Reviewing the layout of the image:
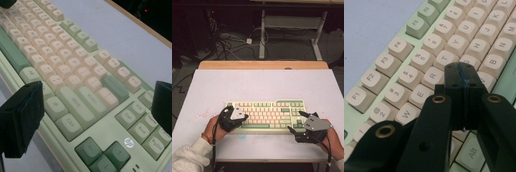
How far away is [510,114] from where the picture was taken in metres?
0.06

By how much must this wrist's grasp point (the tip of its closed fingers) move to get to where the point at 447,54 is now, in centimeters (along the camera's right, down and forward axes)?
(-0.3, -2.3, 2.9)

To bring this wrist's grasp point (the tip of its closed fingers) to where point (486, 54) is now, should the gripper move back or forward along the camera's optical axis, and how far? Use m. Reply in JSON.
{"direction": "forward", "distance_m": 0.025}

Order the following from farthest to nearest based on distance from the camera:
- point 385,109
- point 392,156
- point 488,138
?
1. point 385,109
2. point 488,138
3. point 392,156

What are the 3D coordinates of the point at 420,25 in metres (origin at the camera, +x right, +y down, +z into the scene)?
(-0.009, -0.058, 0.151)

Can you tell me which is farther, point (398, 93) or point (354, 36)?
point (354, 36)

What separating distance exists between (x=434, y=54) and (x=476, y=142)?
8.2 centimetres

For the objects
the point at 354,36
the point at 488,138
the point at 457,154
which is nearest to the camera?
the point at 488,138

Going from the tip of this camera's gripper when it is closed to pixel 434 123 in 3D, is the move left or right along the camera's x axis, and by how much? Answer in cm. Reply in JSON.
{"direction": "left", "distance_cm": 1.7}

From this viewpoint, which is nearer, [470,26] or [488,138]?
[488,138]

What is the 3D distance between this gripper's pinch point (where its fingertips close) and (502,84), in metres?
0.04

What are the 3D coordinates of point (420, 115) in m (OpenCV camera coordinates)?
(-0.004, 0.013, 0.068)

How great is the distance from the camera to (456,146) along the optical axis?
105 millimetres

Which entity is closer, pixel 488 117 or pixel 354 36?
pixel 488 117

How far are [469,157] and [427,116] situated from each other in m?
0.05

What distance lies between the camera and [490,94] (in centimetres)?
7.8

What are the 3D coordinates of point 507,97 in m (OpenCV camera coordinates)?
(0.057, 0.008, 0.108)

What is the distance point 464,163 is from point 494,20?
0.12m

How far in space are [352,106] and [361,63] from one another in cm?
8.1

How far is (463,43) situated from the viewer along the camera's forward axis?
13.6cm

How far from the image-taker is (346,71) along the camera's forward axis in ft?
0.69

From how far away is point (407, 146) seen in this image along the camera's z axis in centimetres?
5.3

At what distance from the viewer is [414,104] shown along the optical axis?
13.0 centimetres

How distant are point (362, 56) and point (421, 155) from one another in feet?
0.63

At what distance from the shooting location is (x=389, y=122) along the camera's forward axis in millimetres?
69

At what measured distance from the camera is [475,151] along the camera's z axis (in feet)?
0.33

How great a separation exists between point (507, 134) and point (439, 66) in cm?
9.0
